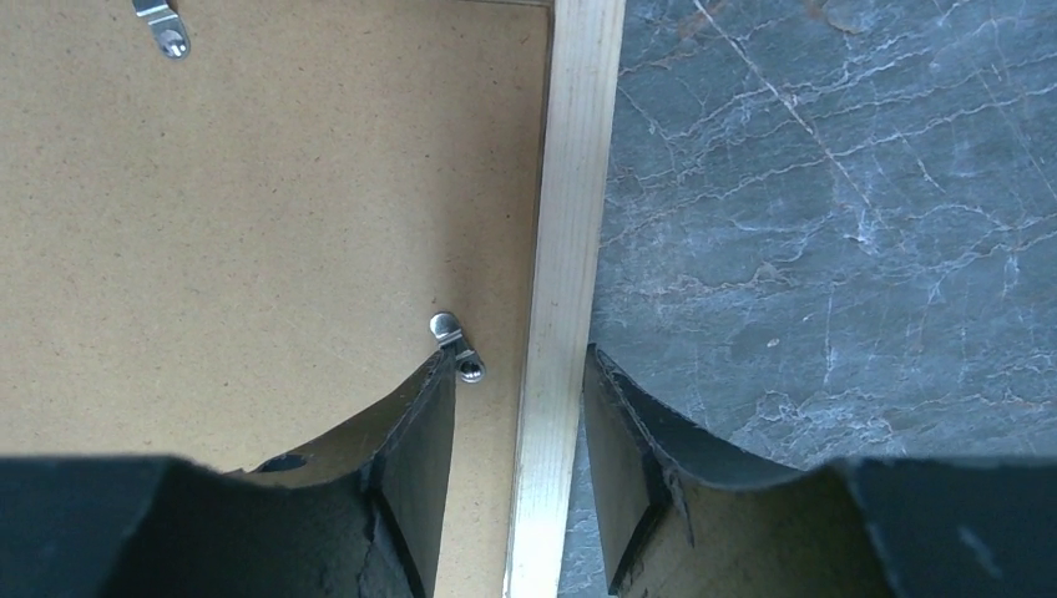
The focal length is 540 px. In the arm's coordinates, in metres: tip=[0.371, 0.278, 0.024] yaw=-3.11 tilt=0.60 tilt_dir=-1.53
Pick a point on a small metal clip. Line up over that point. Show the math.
Small metal clip: pixel (445, 327)
Where the gripper would land: (519, 361)
Offset right in the picture ≈ -0.021 m
Offset up in the picture ≈ 0.009 m
Picture right, in the arm's axes = (cos(yaw), sin(yaw)) = (cos(-3.11), sin(-3.11)) = (-1.000, -0.032)
Picture up, in the arm's axes = (-sin(yaw), cos(yaw)) = (0.032, -1.000)
Move = offset right × picture right + offset up × picture up = -0.021 × (-1.000, -0.032) + 0.009 × (0.032, -1.000) = (0.021, -0.008) m
New position = tip + move = (0.371, 0.278) + (0.021, -0.008) = (0.392, 0.270) m
Length of the move = √(0.021² + (-0.008)²) = 0.022 m
Lined up to begin with (within 0.02 m)? 0.022 ≥ 0.02, so no
